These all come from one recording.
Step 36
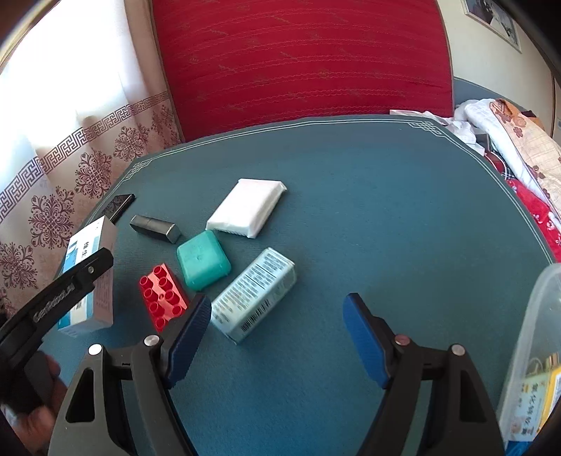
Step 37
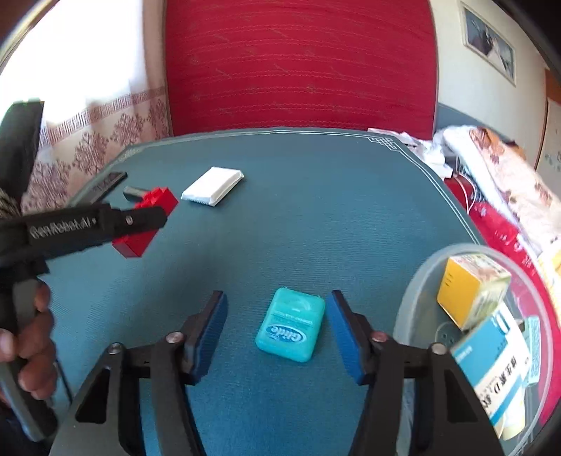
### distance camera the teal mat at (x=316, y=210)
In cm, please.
23.6 centimeters, roughly.

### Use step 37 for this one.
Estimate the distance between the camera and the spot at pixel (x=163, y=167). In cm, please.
Somewhere near 34.8 centimeters.

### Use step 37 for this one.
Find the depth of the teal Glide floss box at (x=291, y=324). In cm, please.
Somewhere near 12.8 centimeters.

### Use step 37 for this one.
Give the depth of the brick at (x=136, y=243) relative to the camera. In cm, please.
About 13.3 centimeters from the camera.

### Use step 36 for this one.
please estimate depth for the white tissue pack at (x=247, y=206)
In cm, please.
About 19.1 centimeters from the camera.

